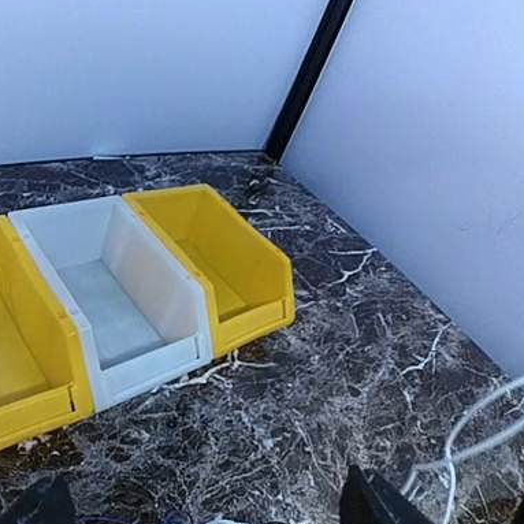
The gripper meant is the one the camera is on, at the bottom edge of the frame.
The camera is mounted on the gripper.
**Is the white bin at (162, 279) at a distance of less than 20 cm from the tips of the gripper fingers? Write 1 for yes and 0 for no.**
0

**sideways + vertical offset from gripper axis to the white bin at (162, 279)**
left: 3.6 cm, then down: 10.8 cm

